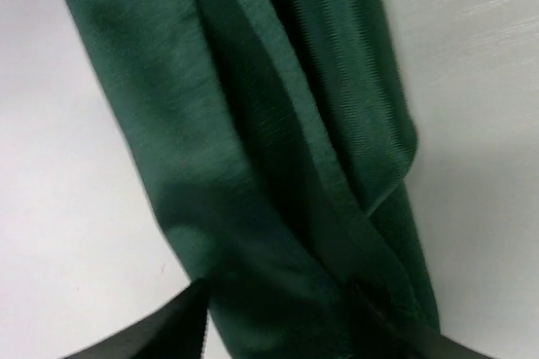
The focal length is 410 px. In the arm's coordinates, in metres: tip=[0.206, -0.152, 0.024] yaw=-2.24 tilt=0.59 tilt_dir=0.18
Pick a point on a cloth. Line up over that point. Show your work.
Cloth: at (258, 104)
Going straight down, the gripper lands at: (276, 290)
Offset right in the picture ≈ -0.009 m
Offset up in the picture ≈ 0.064 m
Picture right, in the arm's axes = (cos(yaw), sin(yaw)) = (cos(-2.24), sin(-2.24)) = (-0.620, -0.784)
Picture up, in the arm's axes = (-sin(yaw), cos(yaw)) = (0.784, -0.620)
Move = offset right × picture right + offset up × picture up = -0.009 × (-0.620, -0.784) + 0.064 × (0.784, -0.620) = (0.056, -0.033) m
New position = tip + move = (0.206, -0.152) + (0.056, -0.033) = (0.262, -0.185) m
Distance to move = √(0.056² + (-0.033)²) = 0.065 m
Lined up already (within 0.02 m)? 0.065 ≥ 0.02, so no
